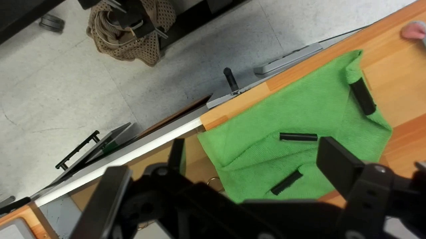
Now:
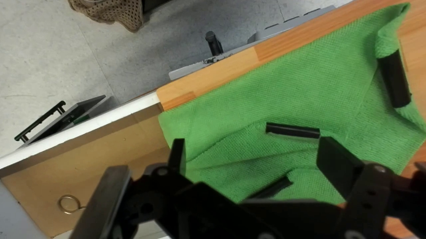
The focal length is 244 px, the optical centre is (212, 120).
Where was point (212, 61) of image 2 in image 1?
[237, 93]
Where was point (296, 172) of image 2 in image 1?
[304, 166]
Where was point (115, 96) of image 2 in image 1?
[138, 122]
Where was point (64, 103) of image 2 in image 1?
[98, 132]
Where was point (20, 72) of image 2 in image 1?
[54, 109]
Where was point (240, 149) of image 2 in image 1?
[263, 153]
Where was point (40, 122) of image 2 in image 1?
[78, 150]
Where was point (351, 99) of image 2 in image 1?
[336, 112]
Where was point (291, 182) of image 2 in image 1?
[302, 174]
